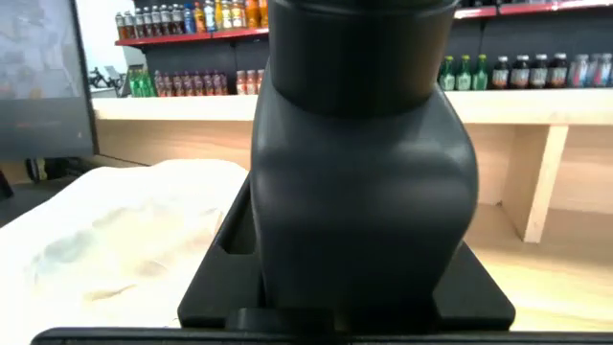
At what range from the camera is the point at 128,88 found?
2.125 m

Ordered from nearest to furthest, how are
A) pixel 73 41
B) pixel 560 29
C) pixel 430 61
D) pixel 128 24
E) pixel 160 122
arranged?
pixel 430 61, pixel 73 41, pixel 160 122, pixel 560 29, pixel 128 24

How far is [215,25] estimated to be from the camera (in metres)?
1.988

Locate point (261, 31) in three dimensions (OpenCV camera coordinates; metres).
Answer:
(-0.270, -0.861, 1.906)

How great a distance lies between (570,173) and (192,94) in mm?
2061

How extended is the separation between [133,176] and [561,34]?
212.6 centimetres

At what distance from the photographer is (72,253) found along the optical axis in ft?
1.106

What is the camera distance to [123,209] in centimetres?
38.4

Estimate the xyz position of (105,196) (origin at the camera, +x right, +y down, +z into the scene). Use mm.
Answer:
(-223, 27, 351)

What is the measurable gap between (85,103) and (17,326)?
40.6 centimetres

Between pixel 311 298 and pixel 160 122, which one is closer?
pixel 311 298

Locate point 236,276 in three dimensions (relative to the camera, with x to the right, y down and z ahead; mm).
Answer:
(-17, 25, 75)

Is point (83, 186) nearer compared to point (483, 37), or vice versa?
point (83, 186)

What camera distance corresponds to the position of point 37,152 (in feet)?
1.814

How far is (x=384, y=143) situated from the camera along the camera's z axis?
52mm

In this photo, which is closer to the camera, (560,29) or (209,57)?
(560,29)

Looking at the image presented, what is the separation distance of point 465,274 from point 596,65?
1.986 meters

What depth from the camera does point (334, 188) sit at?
0.050 metres

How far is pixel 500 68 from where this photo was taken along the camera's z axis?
5.390ft

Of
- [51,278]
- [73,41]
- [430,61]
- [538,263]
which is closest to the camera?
[430,61]

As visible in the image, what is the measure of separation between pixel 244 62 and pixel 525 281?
2096mm

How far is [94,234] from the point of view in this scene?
36.1 centimetres

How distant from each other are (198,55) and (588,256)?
2320mm
